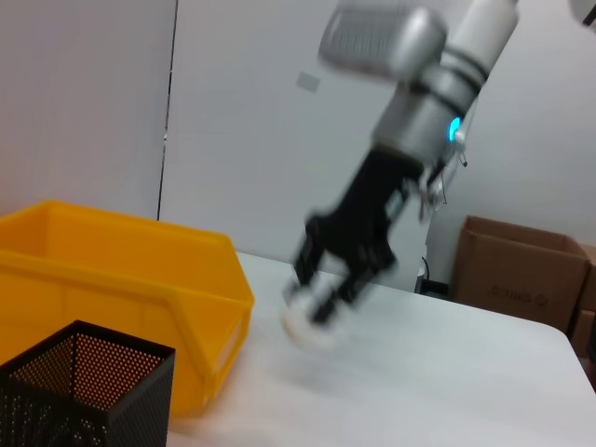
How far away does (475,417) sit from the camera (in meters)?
0.529

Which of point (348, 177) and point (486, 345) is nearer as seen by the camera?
point (486, 345)

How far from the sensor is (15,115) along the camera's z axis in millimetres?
551

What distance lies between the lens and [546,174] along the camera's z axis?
272.1cm

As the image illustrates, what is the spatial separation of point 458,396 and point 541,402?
8.7 cm

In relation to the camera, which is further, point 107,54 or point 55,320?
point 107,54

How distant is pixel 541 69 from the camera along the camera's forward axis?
2.589m

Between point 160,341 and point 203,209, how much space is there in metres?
0.468

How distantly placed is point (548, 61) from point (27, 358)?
2724 millimetres

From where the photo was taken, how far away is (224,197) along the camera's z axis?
0.863 meters

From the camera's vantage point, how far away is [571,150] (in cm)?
266.9

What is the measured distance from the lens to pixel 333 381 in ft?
1.805

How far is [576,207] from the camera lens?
2.732m

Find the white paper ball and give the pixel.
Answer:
[309,324]

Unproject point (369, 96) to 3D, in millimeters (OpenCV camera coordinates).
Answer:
(106, -177, 775)

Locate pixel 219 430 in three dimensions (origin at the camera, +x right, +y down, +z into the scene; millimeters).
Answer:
(-58, 163, 454)

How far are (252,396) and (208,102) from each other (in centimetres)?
47.2
